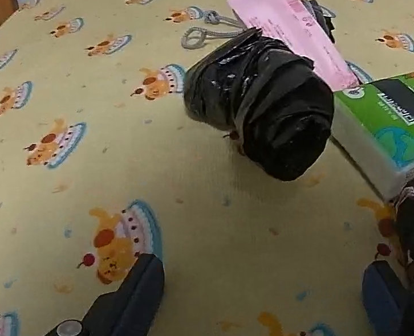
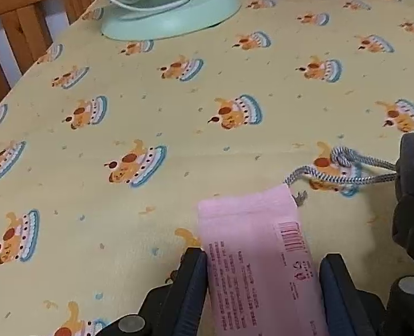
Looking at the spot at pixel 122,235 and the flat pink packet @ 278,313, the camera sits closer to the flat pink packet @ 278,313.
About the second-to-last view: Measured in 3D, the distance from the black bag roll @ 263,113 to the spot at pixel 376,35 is 0.200 m.
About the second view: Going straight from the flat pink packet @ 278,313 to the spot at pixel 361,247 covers 0.069 m.
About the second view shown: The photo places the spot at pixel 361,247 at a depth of 0.150 m.
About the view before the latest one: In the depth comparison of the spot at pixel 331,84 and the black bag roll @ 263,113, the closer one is the black bag roll @ 263,113.
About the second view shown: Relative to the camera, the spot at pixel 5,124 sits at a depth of 0.274 m.
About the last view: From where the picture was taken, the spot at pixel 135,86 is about 0.280 m away.
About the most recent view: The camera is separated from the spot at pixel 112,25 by 0.373 m.
